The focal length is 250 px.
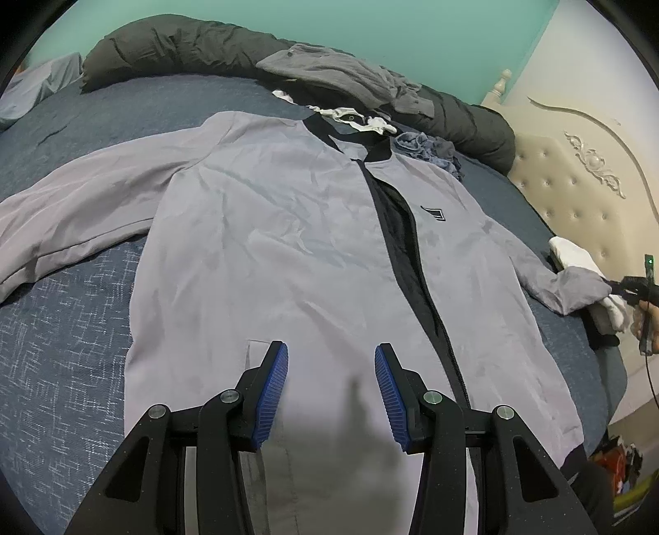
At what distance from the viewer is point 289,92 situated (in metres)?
0.522

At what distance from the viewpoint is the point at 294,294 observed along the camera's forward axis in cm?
18.9

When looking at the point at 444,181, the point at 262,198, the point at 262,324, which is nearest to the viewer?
the point at 262,324

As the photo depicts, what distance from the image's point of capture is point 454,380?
0.576ft

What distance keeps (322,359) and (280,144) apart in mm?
284

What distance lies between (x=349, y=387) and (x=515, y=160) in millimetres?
1273

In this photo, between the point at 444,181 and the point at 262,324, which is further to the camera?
the point at 444,181

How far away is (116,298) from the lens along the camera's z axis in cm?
13.8

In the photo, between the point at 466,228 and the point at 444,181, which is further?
the point at 444,181

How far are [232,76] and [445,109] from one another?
30.45 inches

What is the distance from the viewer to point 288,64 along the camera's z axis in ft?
1.649

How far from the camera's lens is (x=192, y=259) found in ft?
0.535

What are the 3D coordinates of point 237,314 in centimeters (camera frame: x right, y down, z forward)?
(-6.2, 2.4, 16.2)

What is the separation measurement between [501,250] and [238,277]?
39.9 cm

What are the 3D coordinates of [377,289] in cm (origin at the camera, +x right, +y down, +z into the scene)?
(4.1, 0.9, 22.1)

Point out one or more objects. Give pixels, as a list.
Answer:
- bed (61, 337)
- long dark grey bolster (173, 45)
- teal wall (370, 37)

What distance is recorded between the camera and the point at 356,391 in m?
0.157

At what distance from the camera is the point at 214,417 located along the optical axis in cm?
6.3
